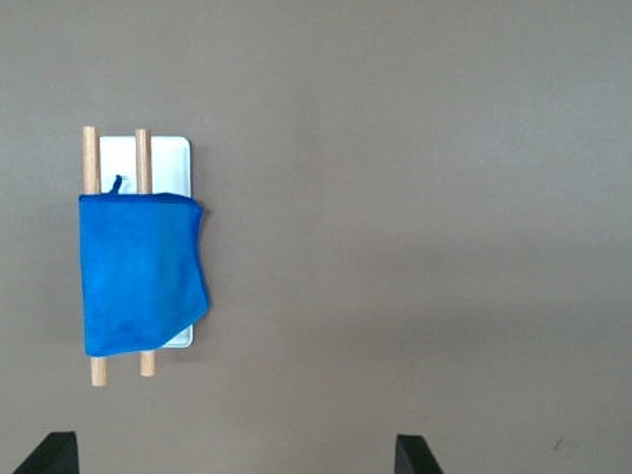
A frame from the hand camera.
Relative to the camera, the spot at pixel (280,442) sits at a depth of 25.0in.
The camera depth at the spot at pixel (239,234) is 24.1in.
Between the spot at pixel (542,380) and the spot at pixel (151,248), the lens is nearest to the spot at pixel (151,248).
The Euclidean distance from the spot at pixel (459,240) to the spot at pixel (14,337) measures 20.9in.
From the look of it, the spot at pixel (459,240) is 25.0in from the camera.
The estimated depth of the spot at pixel (14,337) from the camera is 23.5in.
The estimated depth of the spot at pixel (419,63) from the camera is 24.3in.
From the spot at pixel (419,63) to the spot at pixel (280,442) it is 18.4in.
